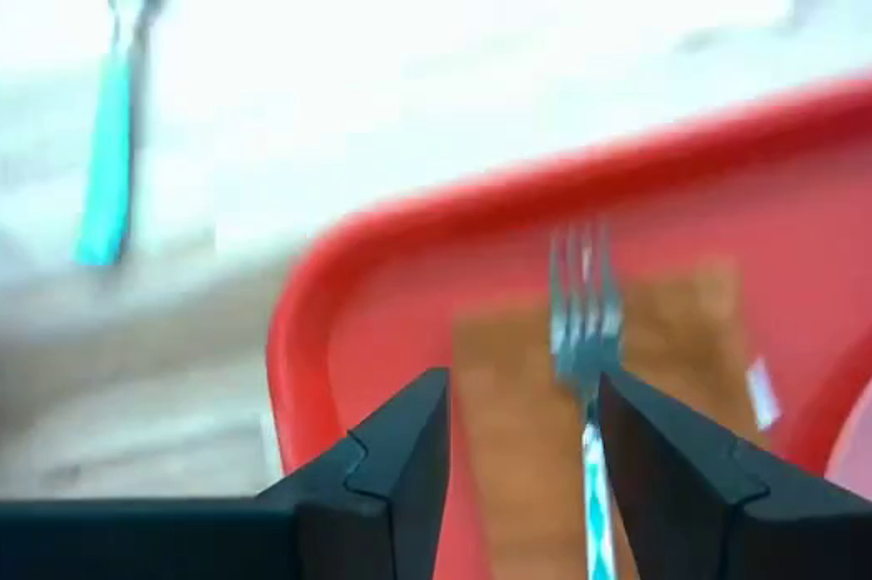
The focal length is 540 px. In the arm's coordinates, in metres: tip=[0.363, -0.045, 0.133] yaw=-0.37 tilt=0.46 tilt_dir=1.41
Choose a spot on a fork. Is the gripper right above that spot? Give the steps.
Fork: at (584, 314)
Spot straight below the gripper: (537, 376)
Offset right in the picture ~ 0.021 m
Offset up in the picture ~ 0.026 m
Picture right, in the arm's axes = (cos(yaw), sin(yaw)) = (cos(-0.37), sin(-0.37)) = (0.932, -0.362)
Picture up, in the arm's axes = (-sin(yaw), cos(yaw)) = (0.362, 0.932)
Move = offset right * picture right + offset up * picture up = 0.021 * (0.932, -0.362) + 0.026 * (0.362, 0.932) = (0.029, 0.017) m
Target = tip + move = (0.363, -0.045) + (0.029, 0.017) = (0.392, -0.028) m
Distance to move = sqrt(0.029**2 + 0.017**2) = 0.034 m
Lined up (within 0.02 m)? 0.034 >= 0.02, so no
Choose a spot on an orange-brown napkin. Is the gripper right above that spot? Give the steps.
Orange-brown napkin: at (683, 337)
Spot straight below the gripper: (537, 376)
Offset right in the picture ~ 0.060 m
Offset up in the picture ~ 0.016 m
Picture right, in the arm's axes = (cos(yaw), sin(yaw)) = (cos(-0.37), sin(-0.37)) = (0.932, -0.362)
Picture up, in the arm's axes = (-sin(yaw), cos(yaw)) = (0.362, 0.932)
Move = offset right * picture right + offset up * picture up = 0.060 * (0.932, -0.362) + 0.016 * (0.362, 0.932) = (0.062, -0.007) m
Target = tip + move = (0.363, -0.045) + (0.062, -0.007) = (0.425, -0.052) m
Distance to move = sqrt(0.062**2 + (-0.007)**2) = 0.062 m
Lined up (within 0.02 m)? 0.062 >= 0.02, so no
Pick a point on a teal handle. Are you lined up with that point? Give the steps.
Teal handle: at (105, 221)
Spot straight below the gripper: (537, 376)
Offset right in the picture ~ -0.223 m
Offset up in the picture ~ 0.079 m
Picture right, in the arm's axes = (cos(yaw), sin(yaw)) = (cos(-0.37), sin(-0.37)) = (0.932, -0.362)
Picture up, in the arm's axes = (-sin(yaw), cos(yaw)) = (0.362, 0.932)
Move = offset right * picture right + offset up * picture up = -0.223 * (0.932, -0.362) + 0.079 * (0.362, 0.932) = (-0.179, 0.154) m
Target = tip + move = (0.363, -0.045) + (-0.179, 0.154) = (0.184, 0.109) m
Distance to move = sqrt((-0.179)**2 + 0.154**2) = 0.236 m
Lined up (within 0.02 m)? 0.236 >= 0.02, so no
